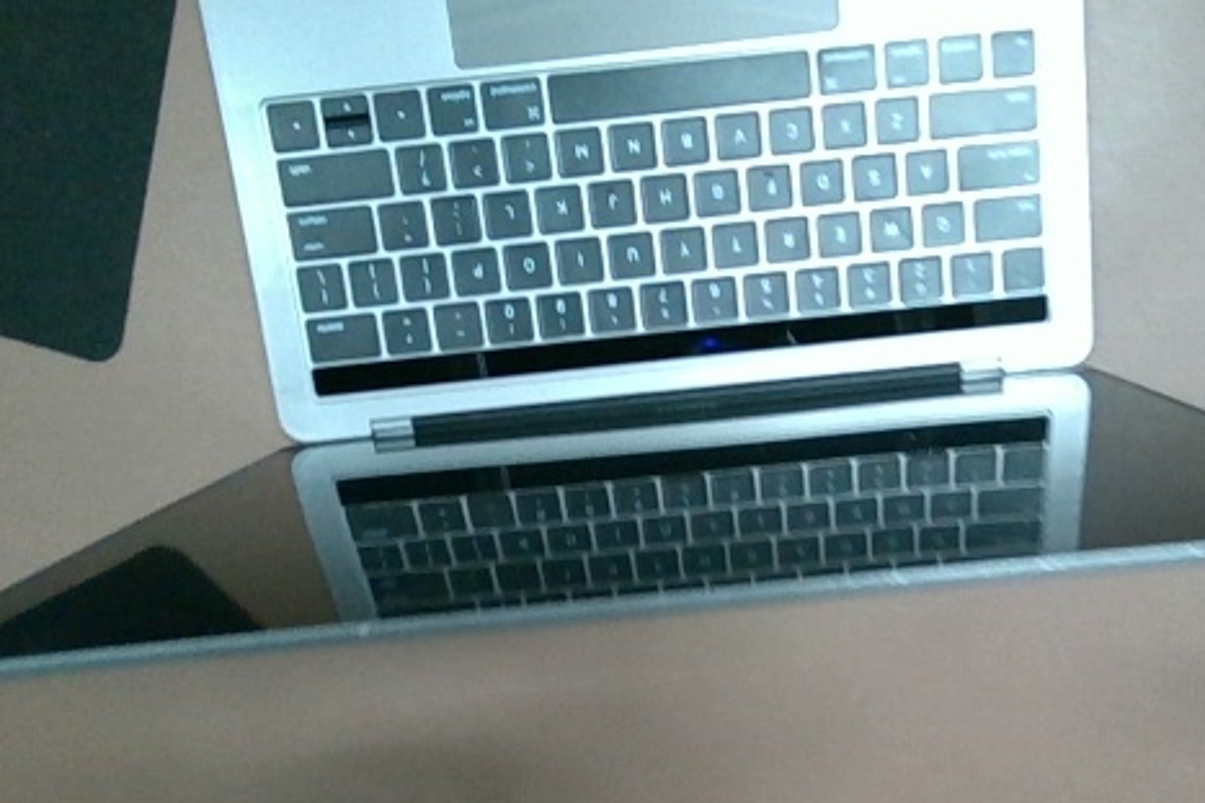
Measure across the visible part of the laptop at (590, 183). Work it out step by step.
Actual span ≈ 30.3 cm
Edges: (236, 183), (1087, 183)
Apparent span = 1087 − 236 = 851 px
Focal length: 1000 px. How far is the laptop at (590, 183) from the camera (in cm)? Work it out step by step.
Distance from the camera = focal length × actual span / apparent span = 1000 × 30.3 / 851 = 35.6 cm
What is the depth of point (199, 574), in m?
0.225
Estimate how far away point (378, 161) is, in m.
0.351
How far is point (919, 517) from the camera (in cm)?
21.2
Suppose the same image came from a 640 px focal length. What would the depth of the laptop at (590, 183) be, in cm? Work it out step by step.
Distance from the camera = focal length × actual span / apparent span = 640 × 30.3 / 851 = 22.8 cm
